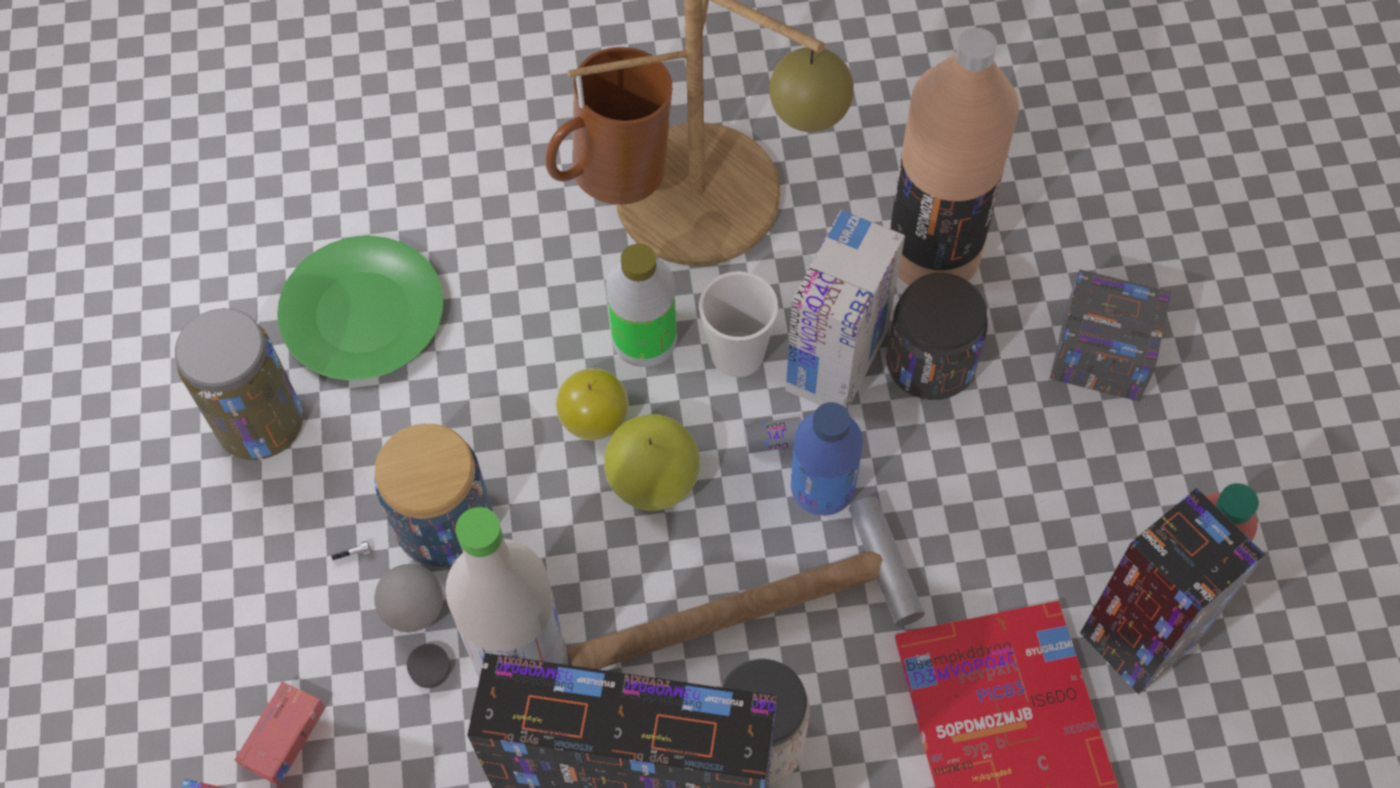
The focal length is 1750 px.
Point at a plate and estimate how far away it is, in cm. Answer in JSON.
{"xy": [360, 307], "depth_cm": 160.8}
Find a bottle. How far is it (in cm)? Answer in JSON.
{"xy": [953, 160], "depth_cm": 142.3}
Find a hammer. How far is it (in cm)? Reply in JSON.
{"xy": [773, 597], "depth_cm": 145.6}
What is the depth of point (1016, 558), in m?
1.496
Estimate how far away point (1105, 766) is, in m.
1.403
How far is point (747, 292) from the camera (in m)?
1.540
